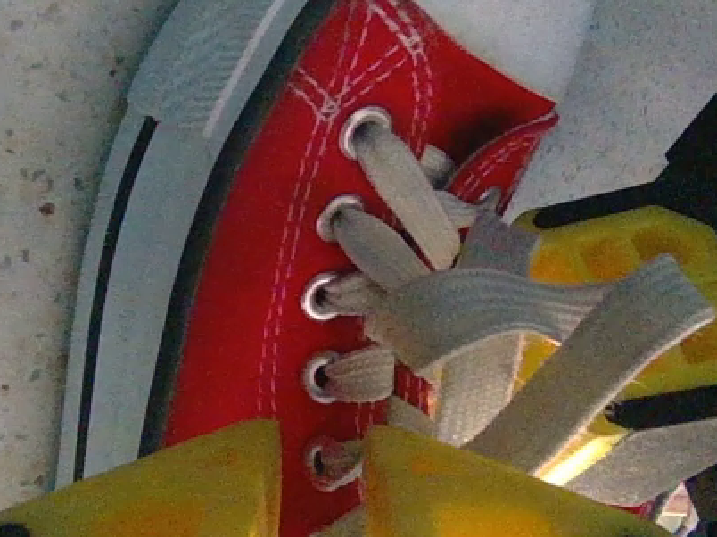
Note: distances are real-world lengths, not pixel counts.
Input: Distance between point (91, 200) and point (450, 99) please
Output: 6.4 cm
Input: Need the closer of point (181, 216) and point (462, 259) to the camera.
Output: Point (181, 216)
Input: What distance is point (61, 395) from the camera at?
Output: 12.6 cm
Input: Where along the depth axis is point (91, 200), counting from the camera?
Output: 11.6 cm
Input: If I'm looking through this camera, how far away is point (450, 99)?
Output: 11.9 cm
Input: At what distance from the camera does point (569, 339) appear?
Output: 10.6 cm
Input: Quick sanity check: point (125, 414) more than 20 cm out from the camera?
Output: No
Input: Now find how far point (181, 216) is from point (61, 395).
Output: 4.9 cm
